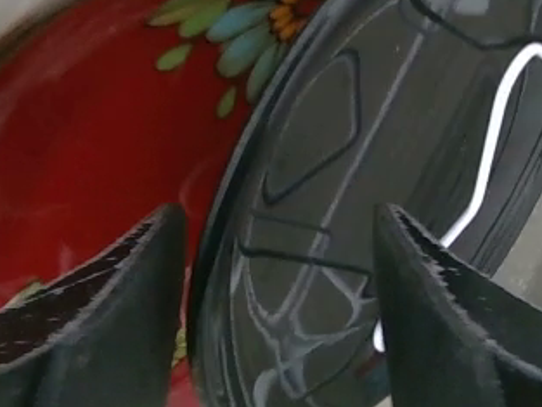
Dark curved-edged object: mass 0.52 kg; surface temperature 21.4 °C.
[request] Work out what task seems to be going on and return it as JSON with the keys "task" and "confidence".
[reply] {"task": "possibly handling or picking up dishes with a gripper", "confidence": "low"}
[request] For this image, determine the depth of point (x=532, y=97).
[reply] 16.8 centimetres, roughly.
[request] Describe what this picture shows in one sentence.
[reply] A close-up from above two dark gripper fingers shows a red surface with painted petals beside a dark, curved-edged surface marked with black, grey and white lines.
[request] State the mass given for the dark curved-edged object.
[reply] 0.52 kg
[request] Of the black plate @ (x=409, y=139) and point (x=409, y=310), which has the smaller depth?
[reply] I'd say point (x=409, y=310).
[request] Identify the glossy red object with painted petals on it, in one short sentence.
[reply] It looks like a red plate or dish decorated with a painted flower.
